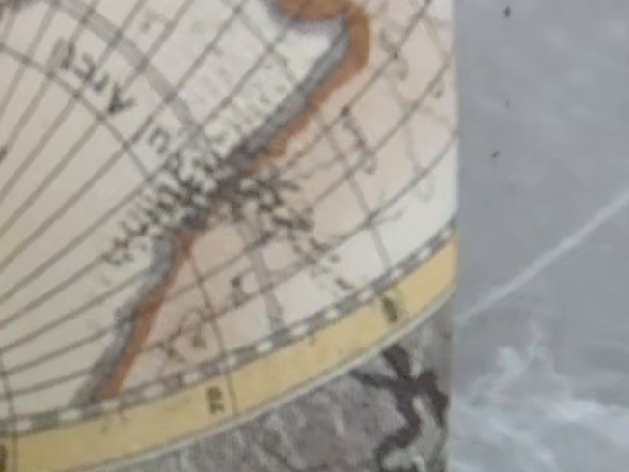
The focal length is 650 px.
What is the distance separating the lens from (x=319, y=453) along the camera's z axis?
0.071m

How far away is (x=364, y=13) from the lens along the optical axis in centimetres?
7.9

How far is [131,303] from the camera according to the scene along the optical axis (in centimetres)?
6.5

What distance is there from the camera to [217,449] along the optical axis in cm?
6.7

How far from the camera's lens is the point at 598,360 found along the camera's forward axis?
12.1 cm

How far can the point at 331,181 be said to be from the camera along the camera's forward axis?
0.075m

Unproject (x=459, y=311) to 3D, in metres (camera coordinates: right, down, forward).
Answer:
(0.022, 0.012, 0.115)

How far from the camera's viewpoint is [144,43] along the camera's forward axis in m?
0.069

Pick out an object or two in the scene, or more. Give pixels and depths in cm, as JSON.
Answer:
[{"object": "map case", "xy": [198, 209], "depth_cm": 6.9}]

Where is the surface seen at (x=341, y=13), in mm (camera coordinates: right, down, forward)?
(2, -22, 78)

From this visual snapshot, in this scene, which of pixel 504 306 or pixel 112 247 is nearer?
pixel 112 247

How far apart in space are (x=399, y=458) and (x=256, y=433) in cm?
1.7

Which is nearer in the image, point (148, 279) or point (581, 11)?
point (148, 279)

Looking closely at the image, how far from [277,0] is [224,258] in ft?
0.087

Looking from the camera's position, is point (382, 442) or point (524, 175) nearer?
point (382, 442)

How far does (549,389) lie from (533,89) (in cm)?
4.6

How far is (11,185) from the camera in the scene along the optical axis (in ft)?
0.207

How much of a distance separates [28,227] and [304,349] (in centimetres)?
3.2
